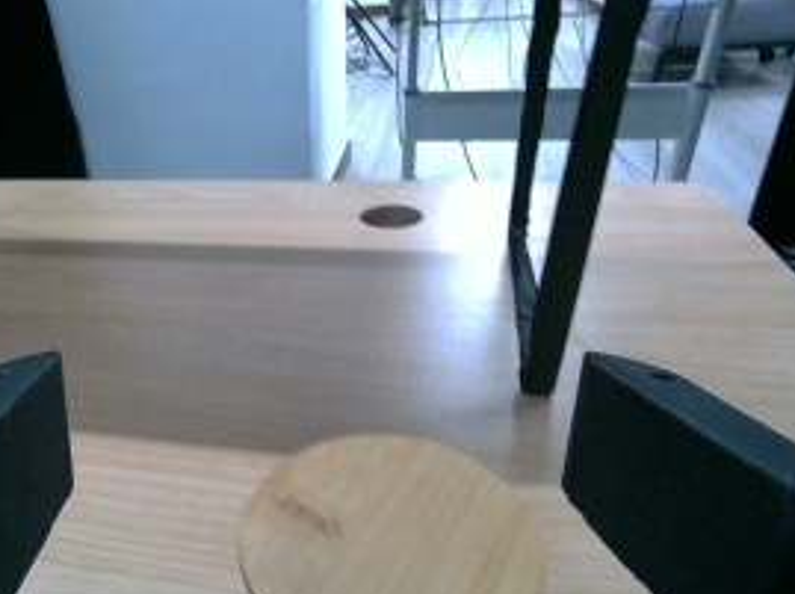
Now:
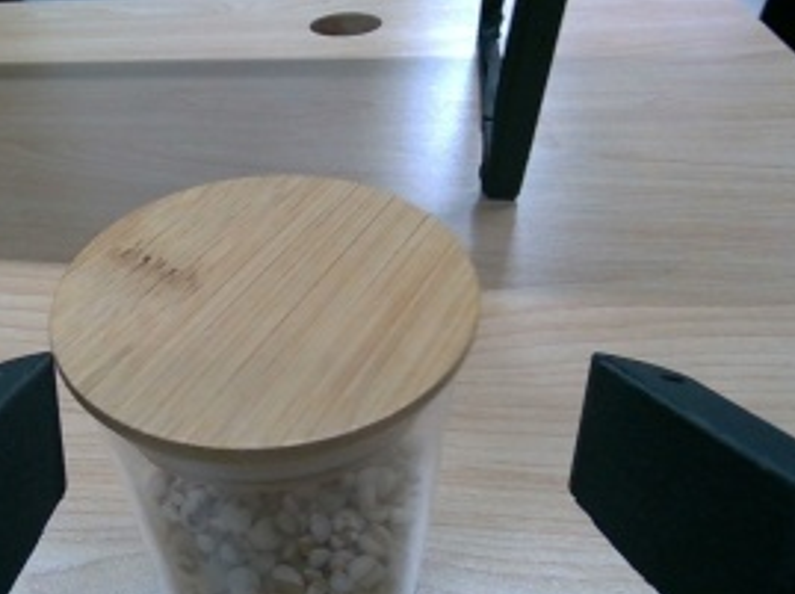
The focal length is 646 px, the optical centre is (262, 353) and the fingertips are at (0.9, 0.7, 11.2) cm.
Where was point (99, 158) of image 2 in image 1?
[185, 336]
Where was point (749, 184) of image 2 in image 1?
[753, 384]
